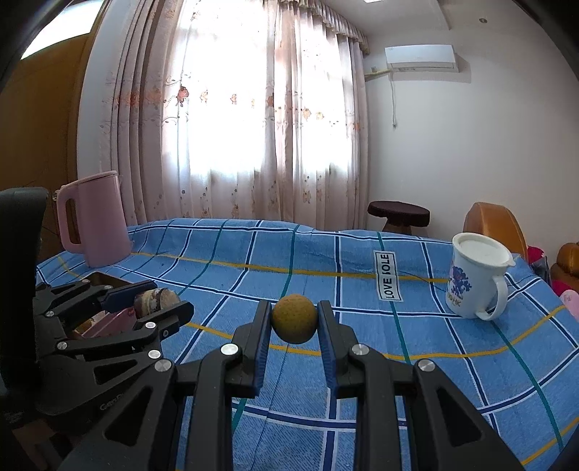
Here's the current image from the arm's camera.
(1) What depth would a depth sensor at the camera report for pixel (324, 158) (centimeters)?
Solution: 180.3 centimetres
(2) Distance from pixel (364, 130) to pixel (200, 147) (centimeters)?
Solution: 173.1 centimetres
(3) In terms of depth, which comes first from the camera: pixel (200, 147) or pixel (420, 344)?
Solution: pixel (420, 344)
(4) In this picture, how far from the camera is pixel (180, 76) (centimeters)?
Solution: 80.7 centimetres
